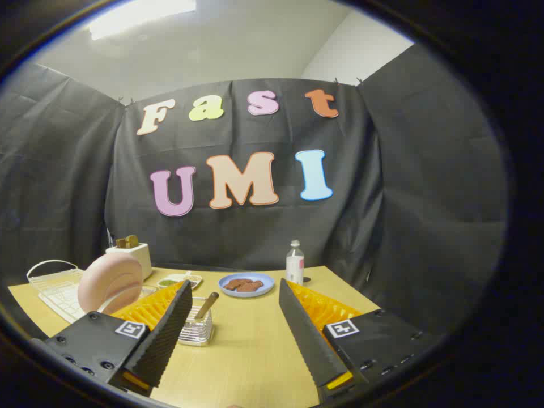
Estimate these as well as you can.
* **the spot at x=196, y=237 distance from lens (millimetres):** 911
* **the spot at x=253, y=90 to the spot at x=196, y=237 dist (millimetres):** 1094
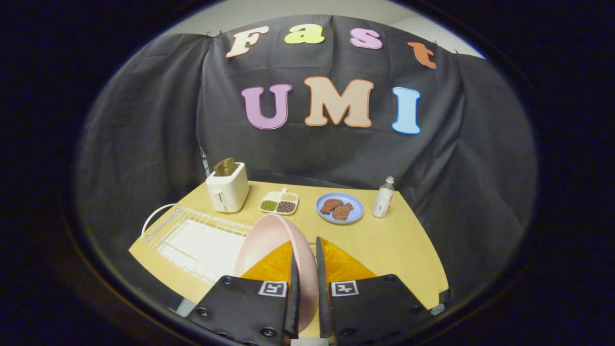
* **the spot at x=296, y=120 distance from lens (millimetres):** 791
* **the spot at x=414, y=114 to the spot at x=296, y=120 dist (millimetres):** 647
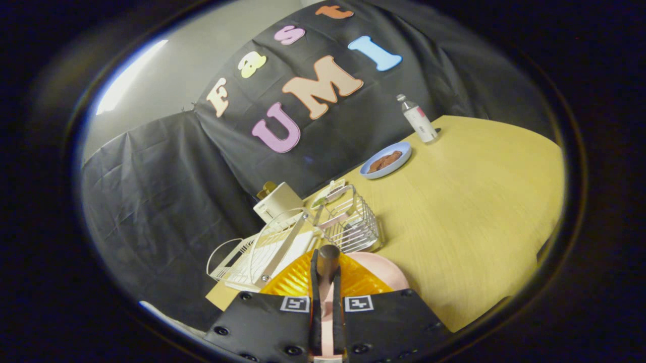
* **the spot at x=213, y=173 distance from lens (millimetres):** 996
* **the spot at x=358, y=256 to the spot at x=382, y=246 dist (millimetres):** 42
